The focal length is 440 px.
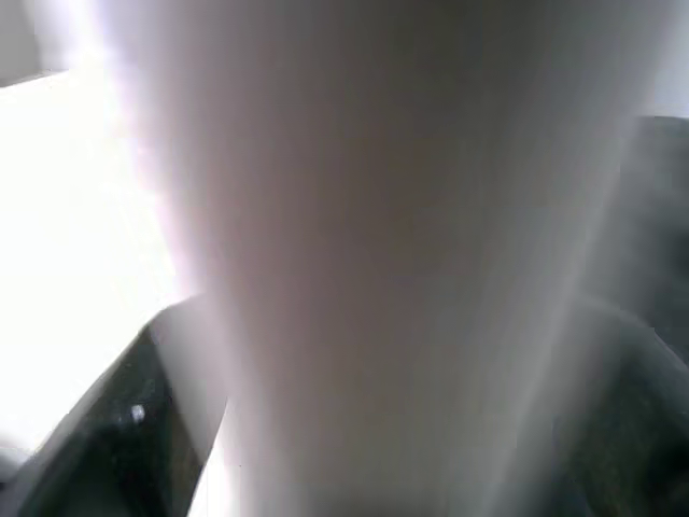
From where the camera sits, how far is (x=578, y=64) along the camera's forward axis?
0.249ft

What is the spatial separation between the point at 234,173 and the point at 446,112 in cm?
3.6

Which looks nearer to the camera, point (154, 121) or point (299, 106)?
point (299, 106)

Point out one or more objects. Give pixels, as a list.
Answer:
- leg [377, 238]

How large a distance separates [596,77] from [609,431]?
0.07m

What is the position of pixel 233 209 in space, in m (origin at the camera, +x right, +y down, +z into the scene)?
(-0.019, -0.007, 0.073)

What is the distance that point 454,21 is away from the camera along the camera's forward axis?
0.06 meters

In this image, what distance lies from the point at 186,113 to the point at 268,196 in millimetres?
22

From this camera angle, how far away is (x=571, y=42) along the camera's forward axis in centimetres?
7.1

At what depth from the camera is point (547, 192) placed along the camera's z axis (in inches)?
2.83

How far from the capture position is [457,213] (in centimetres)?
6.8

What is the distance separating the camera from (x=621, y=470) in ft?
0.22

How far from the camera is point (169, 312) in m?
0.07

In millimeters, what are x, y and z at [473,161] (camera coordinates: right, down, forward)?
(20, -14, 65)

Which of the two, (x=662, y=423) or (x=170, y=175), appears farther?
(x=170, y=175)

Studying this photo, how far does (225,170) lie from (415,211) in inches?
1.28

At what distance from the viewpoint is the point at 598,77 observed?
8.7 centimetres
